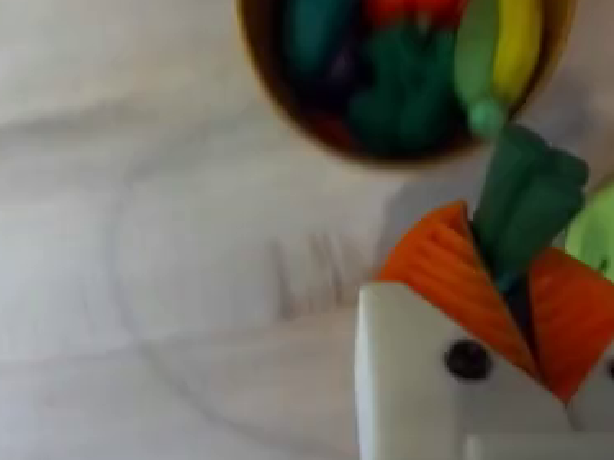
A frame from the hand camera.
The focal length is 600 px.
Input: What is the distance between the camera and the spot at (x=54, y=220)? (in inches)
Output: approx. 14.6 inches
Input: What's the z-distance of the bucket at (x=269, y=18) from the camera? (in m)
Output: approx. 0.267 metres
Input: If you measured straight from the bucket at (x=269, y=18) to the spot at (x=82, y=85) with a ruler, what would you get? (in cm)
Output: approx. 15.0 centimetres
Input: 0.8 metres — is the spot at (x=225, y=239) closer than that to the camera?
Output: yep
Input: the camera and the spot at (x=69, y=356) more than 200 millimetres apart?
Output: yep
